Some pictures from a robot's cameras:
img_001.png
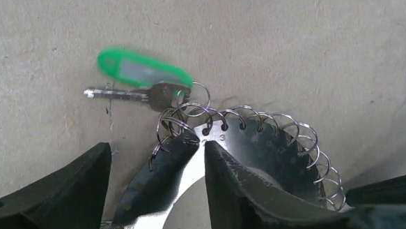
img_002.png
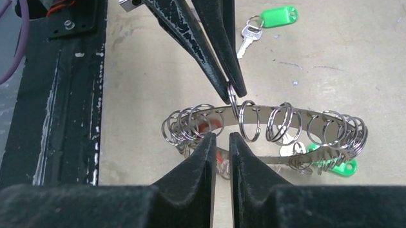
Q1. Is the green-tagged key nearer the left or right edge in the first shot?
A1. left

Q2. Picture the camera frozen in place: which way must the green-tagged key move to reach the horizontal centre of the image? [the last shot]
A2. left

